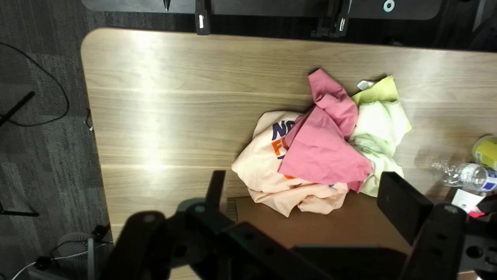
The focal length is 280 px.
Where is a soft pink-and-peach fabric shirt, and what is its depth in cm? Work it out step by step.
Location: (310, 155)
Edges: (320, 183), (345, 89)
Size in pixels = sqrt((345 - 320)^2 + (183 - 89)^2) = 97 px
Physical size ≈ 20.1 cm
Distance from the camera = focal length * physical size / size in pixels = 280 * 20.1 / 97 = 58.0 cm
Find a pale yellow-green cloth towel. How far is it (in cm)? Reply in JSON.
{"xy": [376, 128], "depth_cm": 59.8}
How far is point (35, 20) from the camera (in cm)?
113.2
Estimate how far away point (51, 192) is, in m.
1.468
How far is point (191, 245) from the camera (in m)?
0.114
